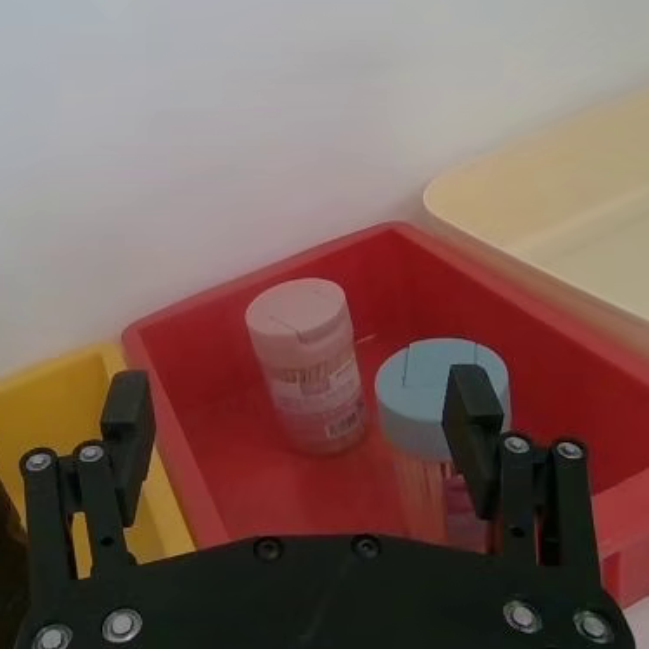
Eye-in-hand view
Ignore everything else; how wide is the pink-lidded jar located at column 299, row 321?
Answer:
About 4.4cm.
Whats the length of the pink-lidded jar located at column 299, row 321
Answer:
About 8.9cm.
